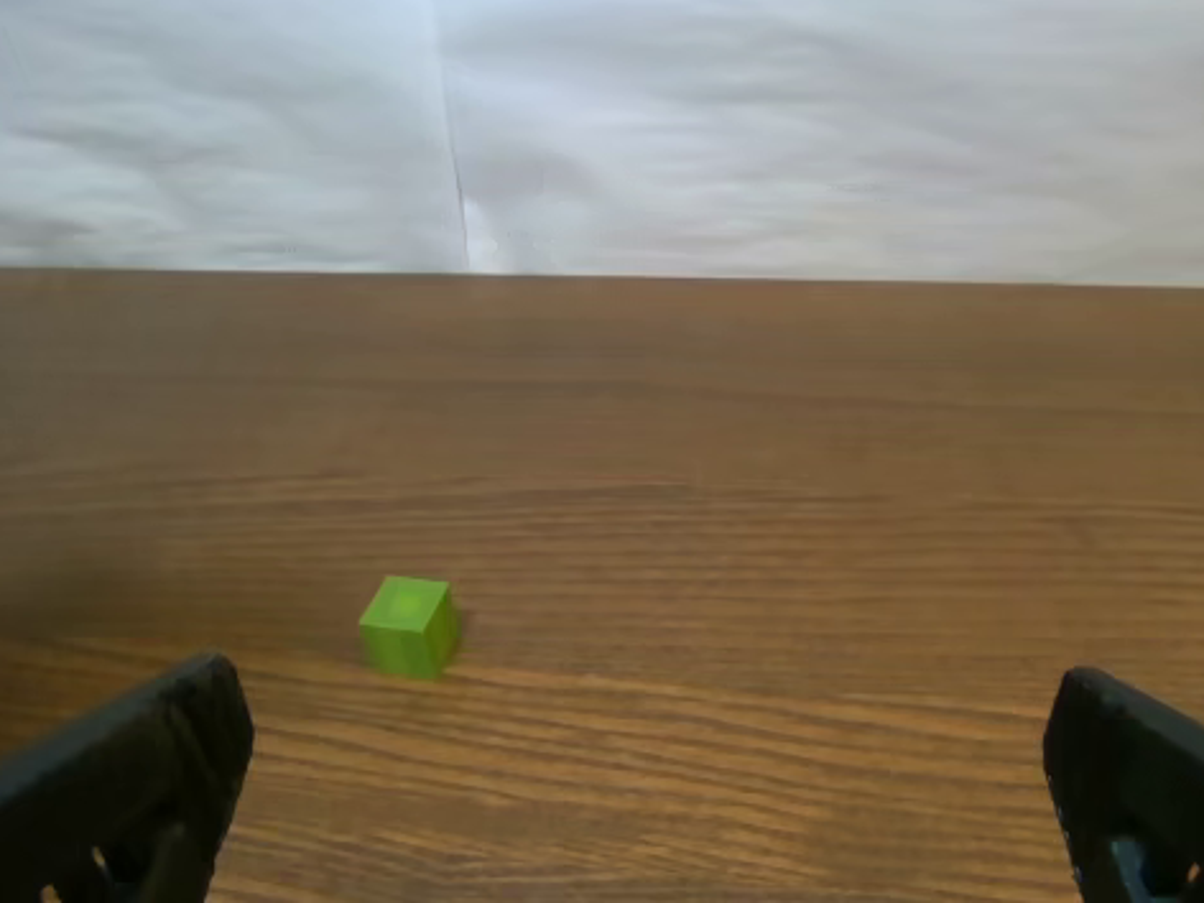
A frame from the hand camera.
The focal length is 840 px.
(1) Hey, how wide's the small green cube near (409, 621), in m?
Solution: 0.036
